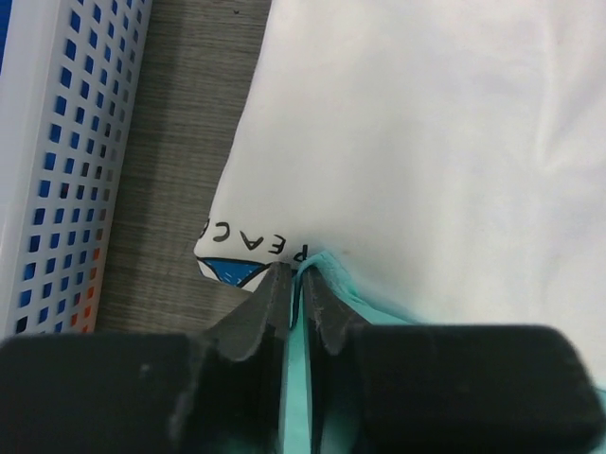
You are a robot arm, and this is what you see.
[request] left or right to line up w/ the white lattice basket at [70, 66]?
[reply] left
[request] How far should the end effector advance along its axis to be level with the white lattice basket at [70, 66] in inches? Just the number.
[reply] 1.8
